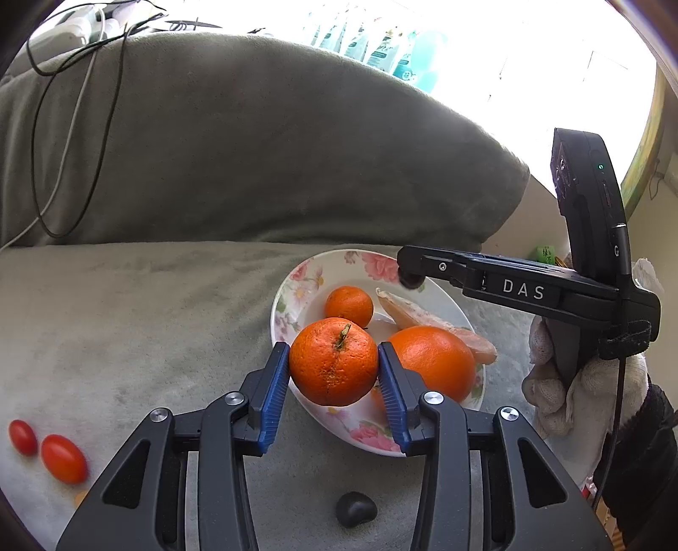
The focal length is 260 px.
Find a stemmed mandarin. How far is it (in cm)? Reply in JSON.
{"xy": [334, 365], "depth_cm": 9.7}
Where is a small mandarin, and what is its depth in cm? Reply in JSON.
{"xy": [350, 305], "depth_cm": 18.7}
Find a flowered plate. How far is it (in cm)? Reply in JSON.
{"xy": [293, 276], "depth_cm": 19.1}
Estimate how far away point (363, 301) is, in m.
0.19
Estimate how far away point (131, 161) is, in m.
0.16
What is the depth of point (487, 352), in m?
0.16
